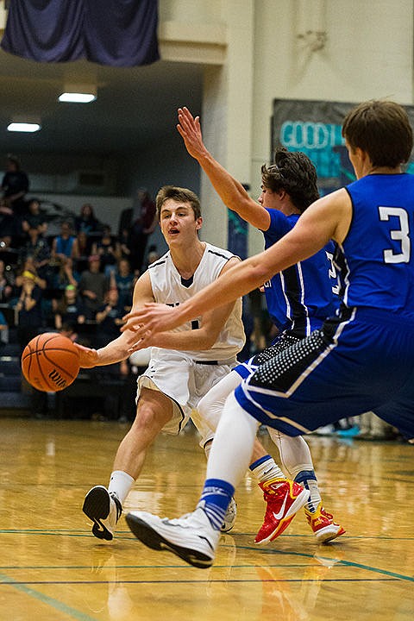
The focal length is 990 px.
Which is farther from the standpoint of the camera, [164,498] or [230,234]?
[230,234]

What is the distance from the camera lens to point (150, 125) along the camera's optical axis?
21219 millimetres

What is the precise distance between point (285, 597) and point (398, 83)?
1345 centimetres

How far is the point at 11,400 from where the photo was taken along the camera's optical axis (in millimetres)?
15398

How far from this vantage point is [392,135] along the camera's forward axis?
3199mm

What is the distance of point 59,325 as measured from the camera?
1539 cm

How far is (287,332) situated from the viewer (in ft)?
14.9

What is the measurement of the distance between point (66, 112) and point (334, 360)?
17706mm

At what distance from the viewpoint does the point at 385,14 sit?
51.0 ft

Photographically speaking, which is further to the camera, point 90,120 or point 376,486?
point 90,120

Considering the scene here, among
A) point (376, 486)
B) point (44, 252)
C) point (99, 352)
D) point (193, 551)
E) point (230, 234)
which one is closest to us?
point (193, 551)

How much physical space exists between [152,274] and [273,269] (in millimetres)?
1863

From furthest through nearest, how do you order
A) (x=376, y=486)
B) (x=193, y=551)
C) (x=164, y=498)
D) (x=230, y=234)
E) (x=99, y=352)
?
(x=230, y=234) > (x=376, y=486) > (x=164, y=498) > (x=99, y=352) > (x=193, y=551)

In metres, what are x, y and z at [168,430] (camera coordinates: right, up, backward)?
(-0.19, -0.59, -4.85)

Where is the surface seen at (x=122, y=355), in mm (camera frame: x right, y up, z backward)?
(-384, -205, -4473)

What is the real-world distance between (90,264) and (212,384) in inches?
506

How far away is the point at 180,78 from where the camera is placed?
16.3 meters

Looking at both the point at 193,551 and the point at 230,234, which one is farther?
the point at 230,234

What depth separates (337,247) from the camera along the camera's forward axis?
3246 mm

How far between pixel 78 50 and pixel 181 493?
9.65 metres

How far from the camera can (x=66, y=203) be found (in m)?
23.8

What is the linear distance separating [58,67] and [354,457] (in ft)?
29.2

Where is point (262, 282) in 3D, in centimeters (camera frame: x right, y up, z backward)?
(18, 9, -319)
